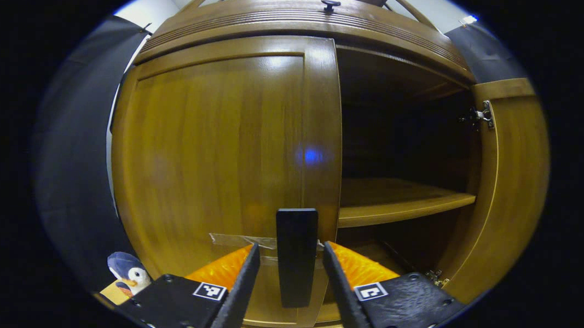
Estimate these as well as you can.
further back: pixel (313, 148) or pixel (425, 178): Pixel (425, 178).
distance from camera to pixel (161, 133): 13.9 cm.
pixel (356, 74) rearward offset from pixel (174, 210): 7.8 cm.
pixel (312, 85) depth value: 14.1 cm.
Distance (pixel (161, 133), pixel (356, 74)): 27.3 cm.
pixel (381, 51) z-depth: 14.6 cm.
